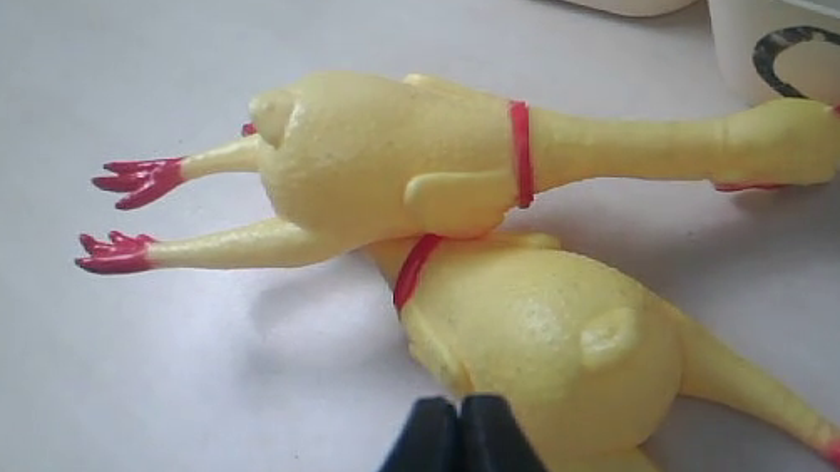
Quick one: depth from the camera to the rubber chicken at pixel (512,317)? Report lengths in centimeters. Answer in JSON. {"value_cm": 32}
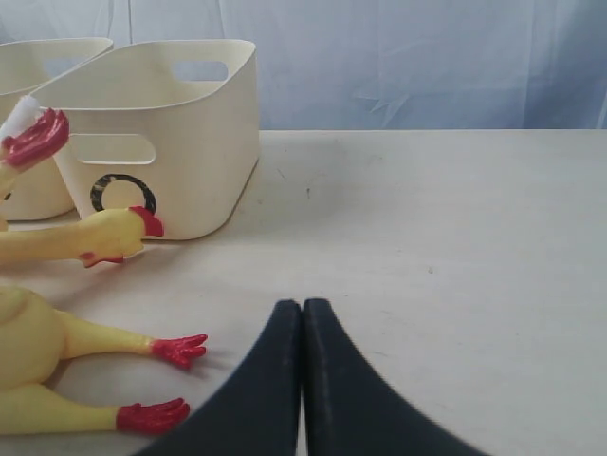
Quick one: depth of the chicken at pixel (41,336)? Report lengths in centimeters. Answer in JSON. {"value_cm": 31}
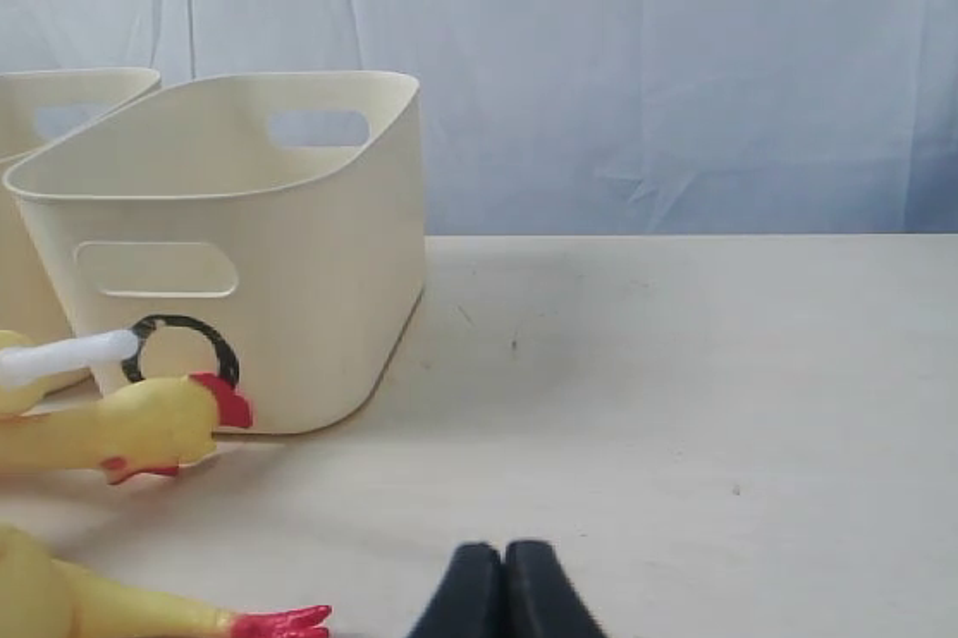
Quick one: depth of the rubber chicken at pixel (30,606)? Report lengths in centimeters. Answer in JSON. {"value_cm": 31}
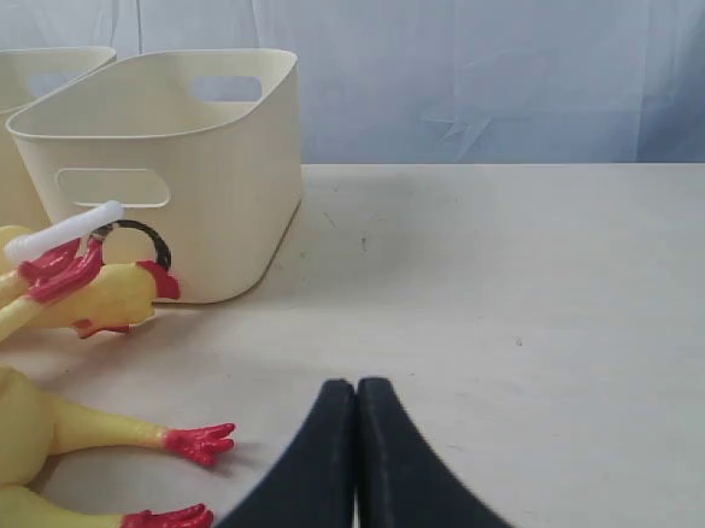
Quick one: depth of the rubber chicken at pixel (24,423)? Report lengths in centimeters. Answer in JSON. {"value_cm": 31}
